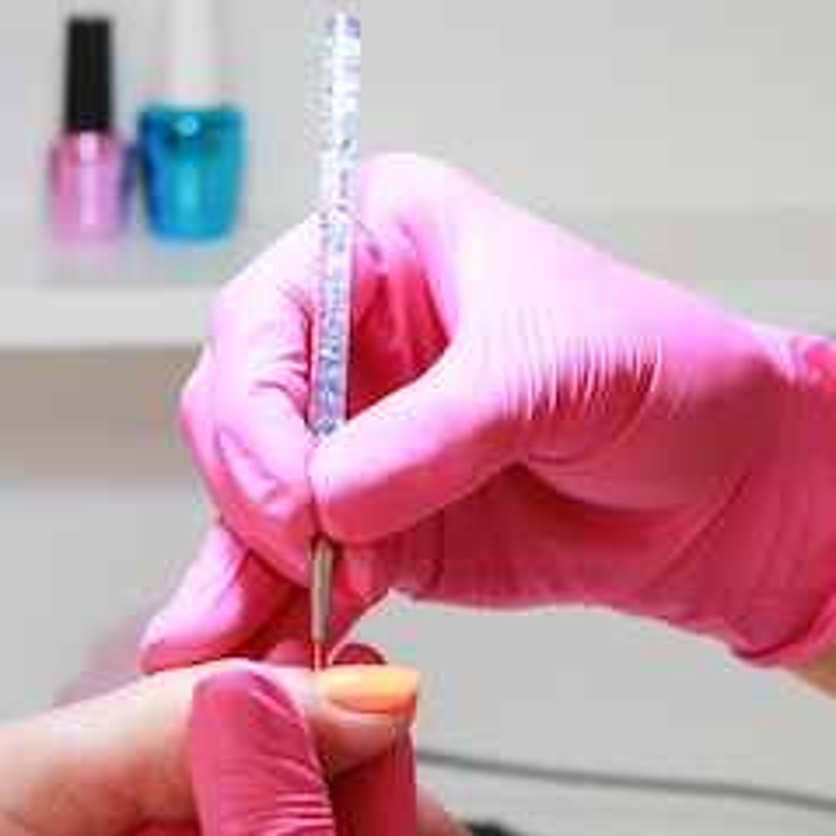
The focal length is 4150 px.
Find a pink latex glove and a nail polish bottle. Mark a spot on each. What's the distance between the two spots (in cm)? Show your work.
Pink latex glove: at (543, 438), depth ≈ 92.6 cm
Nail polish bottle: at (89, 141), depth ≈ 120.6 cm
Offset across the image ≈ 16.1 cm
Depth offset = 120.6 − 92.6 = 28.0 cm
Distance = √(offset across the image² + depth offset²) = √(16.1² + 28.0²) = 32.3 cm
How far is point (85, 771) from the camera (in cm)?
89.4
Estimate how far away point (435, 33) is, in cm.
122.1
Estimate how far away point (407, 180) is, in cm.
98.7
